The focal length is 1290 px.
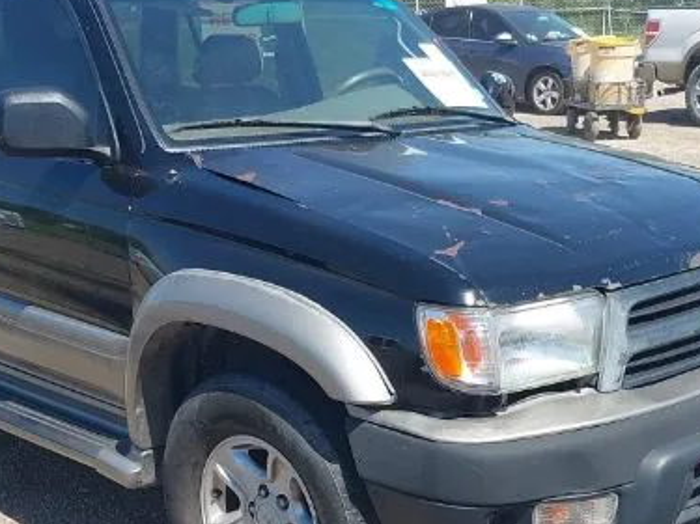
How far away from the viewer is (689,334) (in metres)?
3.40

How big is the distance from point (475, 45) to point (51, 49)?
48.7 feet

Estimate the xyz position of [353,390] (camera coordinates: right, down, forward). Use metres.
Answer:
(0.01, 0.32, 3.16)

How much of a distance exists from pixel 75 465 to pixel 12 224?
4.64 feet

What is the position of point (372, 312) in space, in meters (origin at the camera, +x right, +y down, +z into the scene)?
(0.06, 0.13, 3.19)

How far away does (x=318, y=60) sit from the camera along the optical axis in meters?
4.61

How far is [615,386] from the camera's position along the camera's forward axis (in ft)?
10.6

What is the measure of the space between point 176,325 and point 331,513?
2.52 ft

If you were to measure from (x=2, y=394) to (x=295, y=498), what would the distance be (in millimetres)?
1524

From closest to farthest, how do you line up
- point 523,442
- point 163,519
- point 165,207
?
1. point 523,442
2. point 165,207
3. point 163,519

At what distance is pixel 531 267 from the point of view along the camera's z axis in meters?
3.18

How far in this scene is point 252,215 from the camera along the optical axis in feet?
11.5

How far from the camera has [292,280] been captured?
3371mm

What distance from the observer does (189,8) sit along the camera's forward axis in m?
4.43

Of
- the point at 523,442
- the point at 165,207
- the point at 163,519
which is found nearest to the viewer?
the point at 523,442

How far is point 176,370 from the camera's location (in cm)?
388

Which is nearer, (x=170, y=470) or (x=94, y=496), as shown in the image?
(x=170, y=470)

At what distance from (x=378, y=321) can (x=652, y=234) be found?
2.70ft

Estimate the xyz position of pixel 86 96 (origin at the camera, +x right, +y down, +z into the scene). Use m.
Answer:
(-0.81, -0.51, 4.16)

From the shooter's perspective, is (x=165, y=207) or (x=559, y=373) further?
(x=165, y=207)

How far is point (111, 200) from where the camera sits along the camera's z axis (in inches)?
155

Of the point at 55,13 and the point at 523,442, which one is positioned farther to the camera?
the point at 55,13

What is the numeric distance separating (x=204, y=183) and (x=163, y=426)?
0.76m
